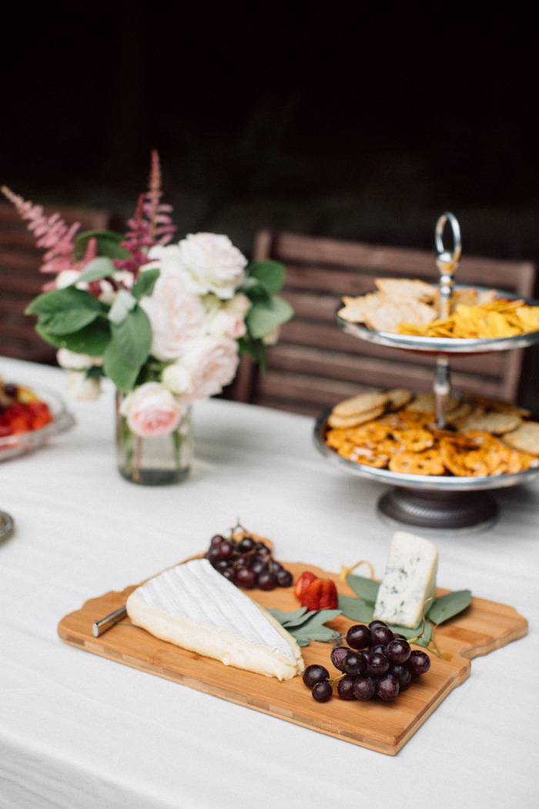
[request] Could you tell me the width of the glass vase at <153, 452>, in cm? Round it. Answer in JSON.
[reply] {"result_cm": 9}
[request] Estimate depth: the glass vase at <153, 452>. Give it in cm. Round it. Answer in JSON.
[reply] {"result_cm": 141}
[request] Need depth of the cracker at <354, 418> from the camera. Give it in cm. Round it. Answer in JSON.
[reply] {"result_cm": 136}
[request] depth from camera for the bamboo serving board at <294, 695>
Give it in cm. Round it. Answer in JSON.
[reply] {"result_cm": 103}
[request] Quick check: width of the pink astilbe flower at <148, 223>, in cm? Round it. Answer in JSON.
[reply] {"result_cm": 5}
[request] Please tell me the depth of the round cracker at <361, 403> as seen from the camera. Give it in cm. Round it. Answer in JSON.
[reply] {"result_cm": 139}
